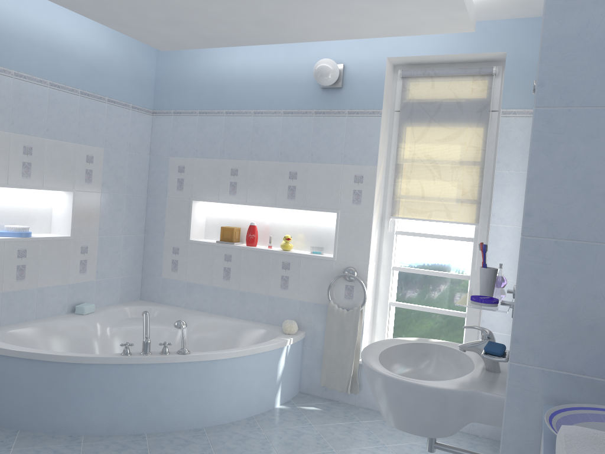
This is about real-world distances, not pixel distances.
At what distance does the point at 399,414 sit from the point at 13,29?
10.3 ft

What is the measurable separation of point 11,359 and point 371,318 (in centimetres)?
228

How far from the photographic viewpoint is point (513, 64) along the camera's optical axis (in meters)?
3.21

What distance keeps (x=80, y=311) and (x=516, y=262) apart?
2.99m

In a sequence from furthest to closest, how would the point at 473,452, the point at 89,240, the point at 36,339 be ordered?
the point at 89,240 → the point at 36,339 → the point at 473,452

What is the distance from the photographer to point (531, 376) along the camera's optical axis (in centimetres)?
136

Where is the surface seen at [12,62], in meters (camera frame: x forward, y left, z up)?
(3.22, 1.78, 1.01)

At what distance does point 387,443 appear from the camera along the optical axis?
122 inches

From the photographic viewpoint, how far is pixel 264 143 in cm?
393

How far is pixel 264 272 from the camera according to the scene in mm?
3942

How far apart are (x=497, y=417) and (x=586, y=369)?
0.40m

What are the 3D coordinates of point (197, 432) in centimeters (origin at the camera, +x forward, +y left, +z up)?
(304, 61, -119)

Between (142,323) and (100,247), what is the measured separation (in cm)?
66

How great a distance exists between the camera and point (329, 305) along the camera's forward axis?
3.65m

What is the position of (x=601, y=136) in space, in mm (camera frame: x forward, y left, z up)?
(1288, -734, 221)

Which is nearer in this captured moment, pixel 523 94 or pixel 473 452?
pixel 473 452

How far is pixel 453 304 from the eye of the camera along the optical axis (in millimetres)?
3562

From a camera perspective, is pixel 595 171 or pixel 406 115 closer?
pixel 595 171

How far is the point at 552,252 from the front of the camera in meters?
1.34

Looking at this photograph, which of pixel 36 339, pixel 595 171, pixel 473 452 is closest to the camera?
pixel 595 171

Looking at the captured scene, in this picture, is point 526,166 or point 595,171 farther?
point 526,166

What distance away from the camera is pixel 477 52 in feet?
10.8

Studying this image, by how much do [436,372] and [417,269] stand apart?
62.9 inches
